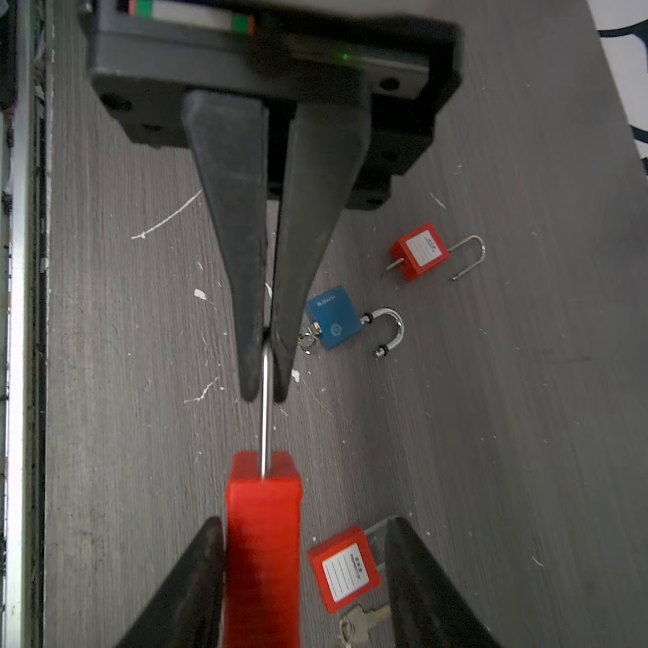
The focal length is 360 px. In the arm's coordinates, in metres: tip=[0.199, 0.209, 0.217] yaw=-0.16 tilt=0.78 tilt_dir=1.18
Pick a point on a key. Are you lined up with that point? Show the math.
Key: at (358, 622)
Going straight down, the gripper lands at: (301, 531)
Offset right in the picture ≈ 0.092 m
Offset up in the picture ≈ -0.107 m
Picture right, in the arm's axes = (cos(yaw), sin(yaw)) = (cos(-0.16), sin(-0.16)) = (0.987, -0.159)
Picture up, in the arm's axes = (-sin(yaw), cos(yaw)) = (0.159, 0.987)
Move = offset right × picture right + offset up × picture up = 0.092 × (0.987, -0.159) + (-0.107) × (0.159, 0.987) = (0.074, -0.120) m
Target = tip + move = (0.199, 0.209) + (0.074, -0.120) = (0.273, 0.089) m
Distance to move = √(0.074² + (-0.120)²) = 0.141 m
Lined up (within 0.02 m)? 0.141 ≥ 0.02, so no
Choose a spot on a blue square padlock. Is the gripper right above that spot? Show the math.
Blue square padlock: at (330, 309)
Going straight down, the gripper lands at: (301, 531)
Offset right in the picture ≈ 0.067 m
Offset up in the picture ≈ 0.126 m
Picture right, in the arm's axes = (cos(yaw), sin(yaw)) = (cos(-0.16), sin(-0.16)) = (0.987, -0.159)
Picture up, in the arm's axes = (-sin(yaw), cos(yaw)) = (0.159, 0.987)
Move = offset right × picture right + offset up × picture up = 0.067 × (0.987, -0.159) + 0.126 × (0.159, 0.987) = (0.086, 0.114) m
Target = tip + move = (0.199, 0.209) + (0.086, 0.114) = (0.285, 0.323) m
Distance to move = √(0.086² + 0.114²) = 0.143 m
Lined up (within 0.02 m)? 0.143 ≥ 0.02, so no
